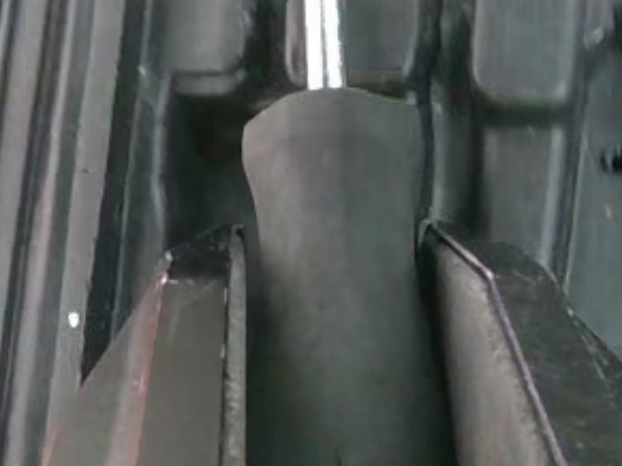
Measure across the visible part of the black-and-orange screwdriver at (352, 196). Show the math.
Real span ~ 1.7 cm
Endpoints: (255, 205), (419, 190)
Apparent span = sqrt((419 - 255)**2 + (205 - 190)**2) = 165 px
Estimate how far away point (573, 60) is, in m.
0.093
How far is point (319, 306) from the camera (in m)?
0.081
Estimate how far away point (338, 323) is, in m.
0.080
